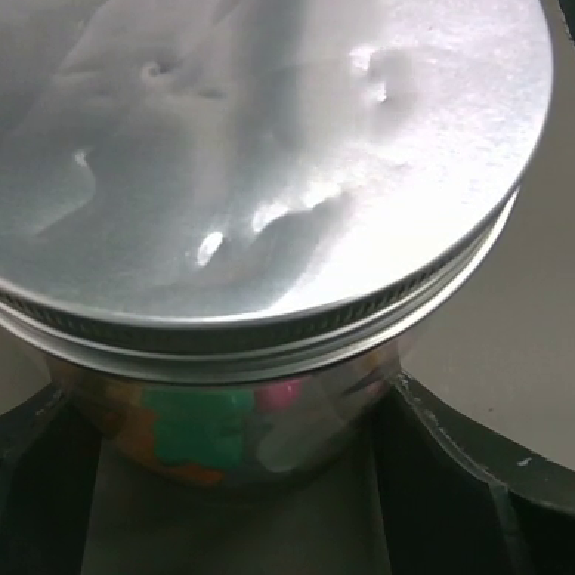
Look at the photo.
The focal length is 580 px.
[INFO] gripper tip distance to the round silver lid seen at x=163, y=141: 94 millimetres
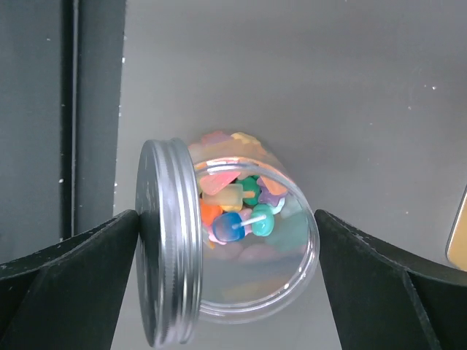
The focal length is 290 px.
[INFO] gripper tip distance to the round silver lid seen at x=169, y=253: 54 millimetres
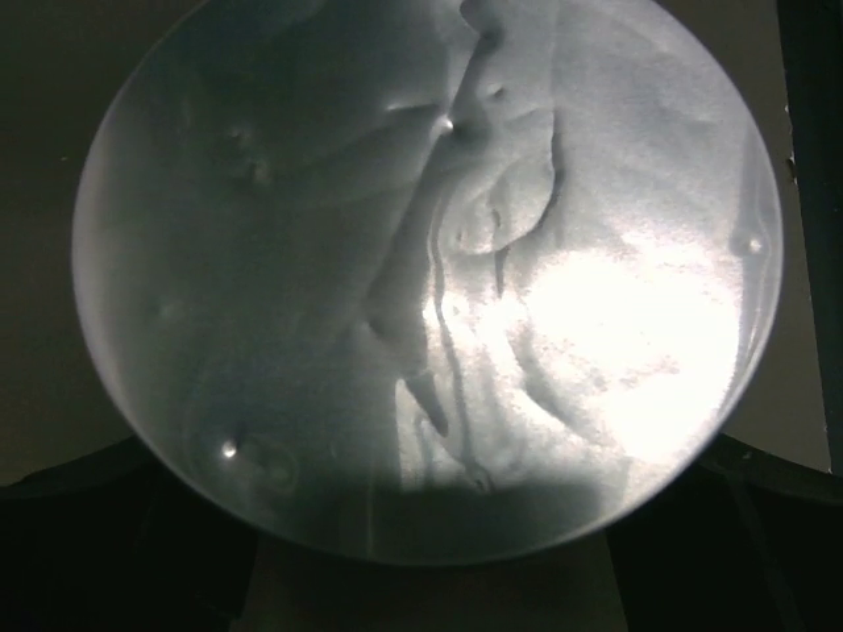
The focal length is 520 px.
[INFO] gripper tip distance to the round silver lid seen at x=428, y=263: 78 millimetres
